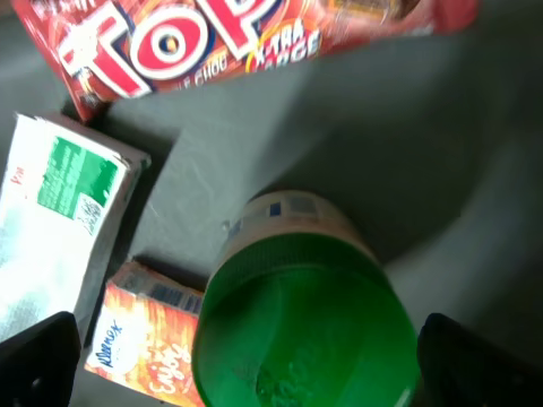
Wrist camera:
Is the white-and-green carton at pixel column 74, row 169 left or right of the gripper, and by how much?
left by 7.2 centimetres
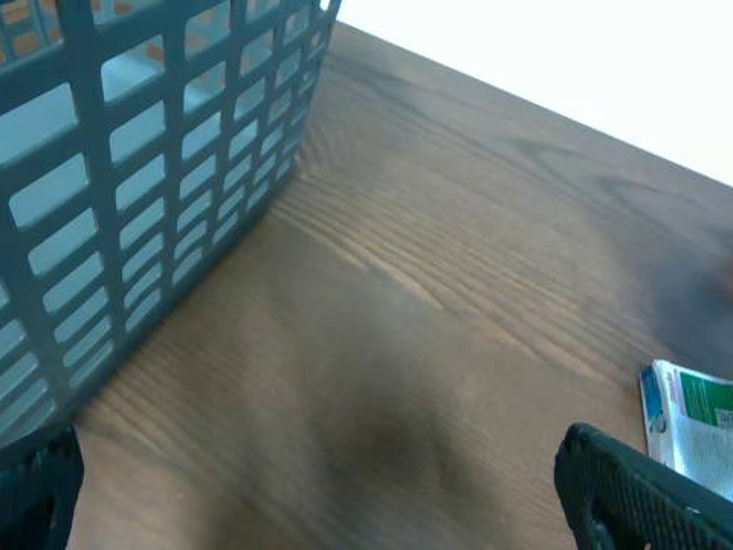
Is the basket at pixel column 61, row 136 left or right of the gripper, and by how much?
left by 6.7 centimetres
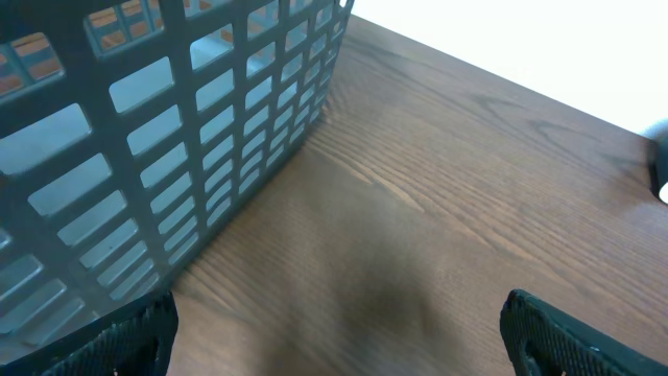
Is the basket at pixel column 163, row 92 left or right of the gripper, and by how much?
left by 6.7 centimetres
